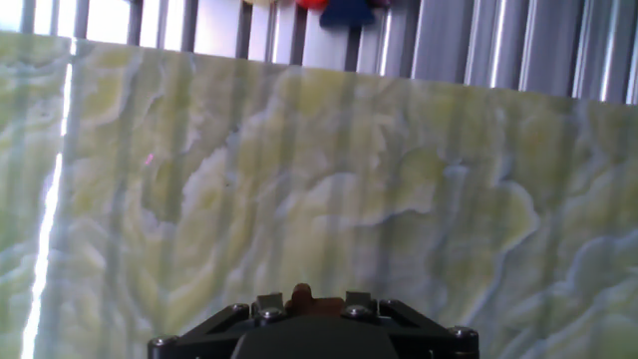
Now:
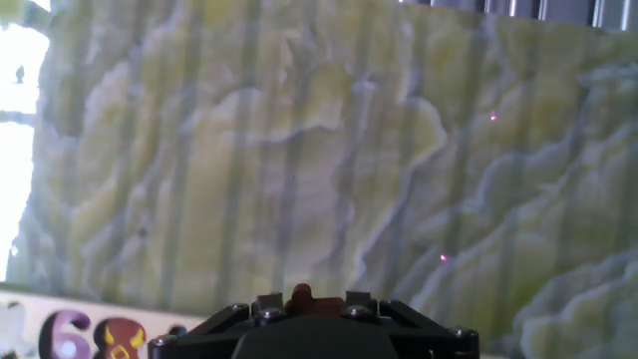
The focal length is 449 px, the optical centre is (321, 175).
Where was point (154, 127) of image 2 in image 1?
[249, 212]
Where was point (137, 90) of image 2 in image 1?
[234, 176]
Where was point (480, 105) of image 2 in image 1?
[572, 189]
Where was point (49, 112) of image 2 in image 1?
[147, 198]
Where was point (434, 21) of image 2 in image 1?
[526, 106]
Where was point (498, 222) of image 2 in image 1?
[589, 304]
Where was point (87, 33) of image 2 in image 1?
[184, 121]
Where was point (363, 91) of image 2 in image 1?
[455, 175]
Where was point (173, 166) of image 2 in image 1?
[269, 249]
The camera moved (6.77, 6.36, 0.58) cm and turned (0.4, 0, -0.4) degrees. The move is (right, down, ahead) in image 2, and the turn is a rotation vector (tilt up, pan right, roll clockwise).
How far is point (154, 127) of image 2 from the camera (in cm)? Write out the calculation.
In image 1: (249, 212)
Lens distortion: small
Corrected for the turn = (249, 212) rotated by (-0.4, 0, 0.4) degrees = (249, 215)
Disparity in x = 249 − 154 = 95 px
Pixels from centre = 249 − 321 = -72 px
Depth = (focal length × move right − pixels from centre × move ahead) ÷ disparity = (449 × 6.77 − (-72) × 0.58) ÷ 95 = (3039.73 − (-41.76)) ÷ 95 = 3081.49 ÷ 95 = 32.4 cm
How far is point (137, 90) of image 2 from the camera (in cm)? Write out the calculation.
In image 1: (234, 176)
Lens distortion: small
Corrected for the turn = (234, 176) rotated by (-0.4, 0, 0.4) degrees = (234, 179)
Disparity in x = 234 − 137 = 97 px
Pixels from centre = 234 − 321 = -87 px
Depth = (focal length × move right − pixels from centre × move ahead) ÷ disparity = (449 × 6.77 − (-87) × 0.58) ÷ 97 = (3039.73 − (-50.46)) ÷ 97 = 3090.19 ÷ 97 = 31.9 cm
